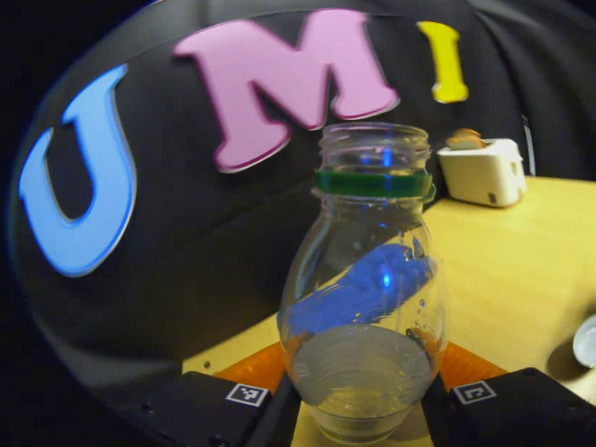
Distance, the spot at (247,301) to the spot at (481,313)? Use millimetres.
About 371mm
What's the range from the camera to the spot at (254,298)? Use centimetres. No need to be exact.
About 39cm
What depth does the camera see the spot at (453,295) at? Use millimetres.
About 267mm
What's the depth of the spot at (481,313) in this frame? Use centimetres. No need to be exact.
About 21cm
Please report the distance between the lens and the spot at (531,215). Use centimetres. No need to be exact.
About 29cm
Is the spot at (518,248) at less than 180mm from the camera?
No
